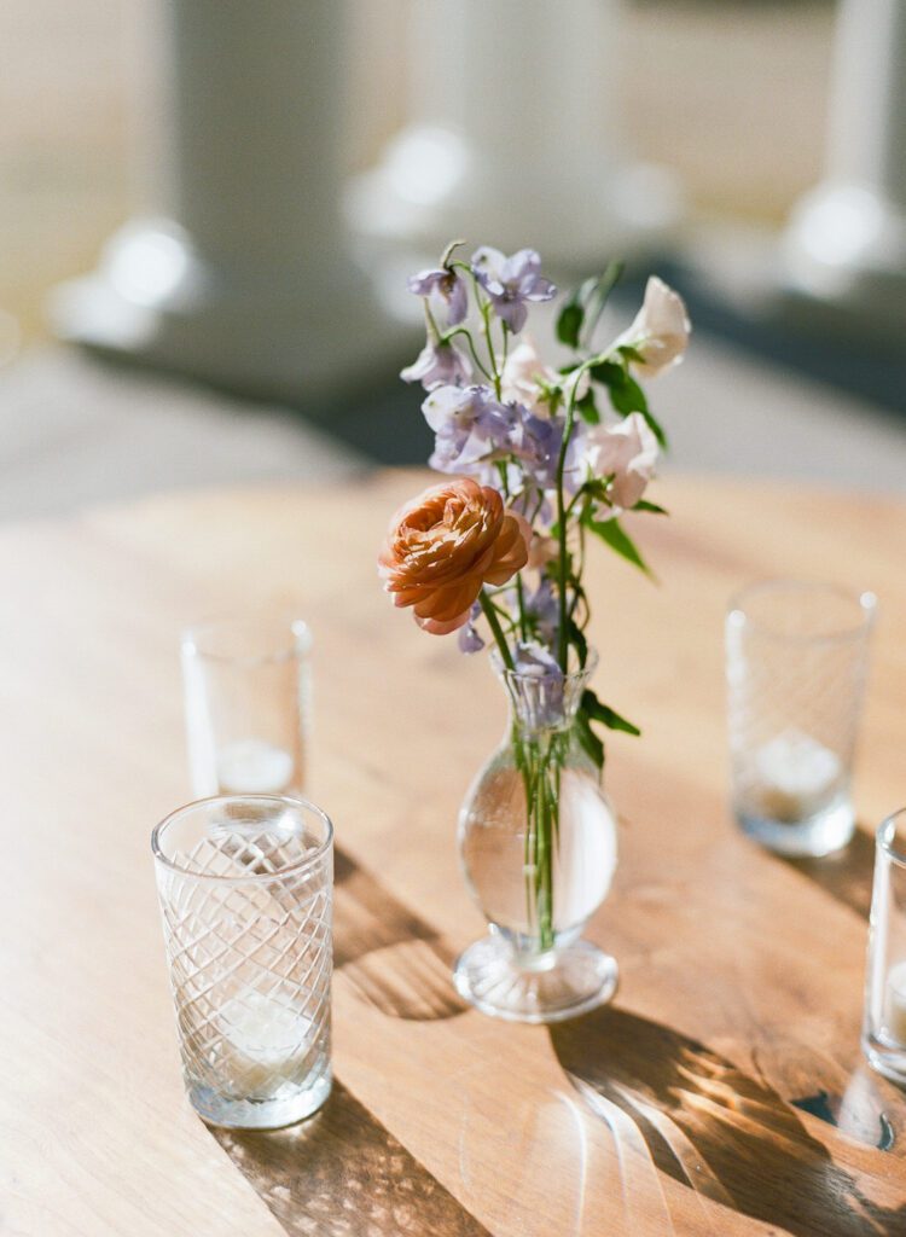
**Question:** Need depth of the glass rim near column 249, row 876 from the camera.
**Answer:** 89.7 cm.

**Question:** In the actual world, the tall clear glass near column 250, row 954 is how far from the glass rim near column 249, row 876?
**Answer:** 4.0 cm.

**Question:** Checking: how far is the clear glass bud vase from my camera right now?
**Answer:** 98.5 cm.

